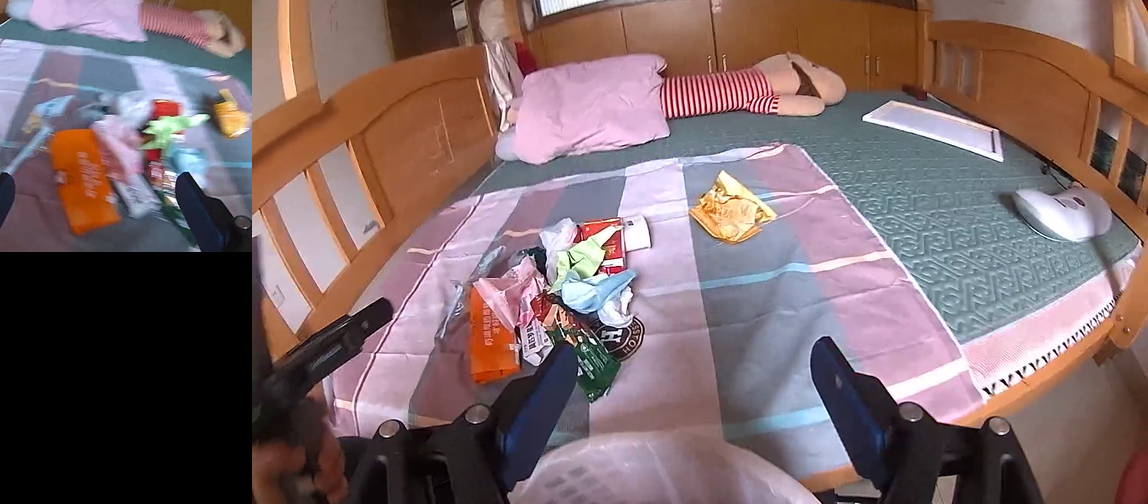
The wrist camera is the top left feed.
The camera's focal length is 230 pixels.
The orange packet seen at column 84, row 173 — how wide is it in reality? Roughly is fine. 7 centimeters
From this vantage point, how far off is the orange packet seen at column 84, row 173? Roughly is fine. 29 centimeters
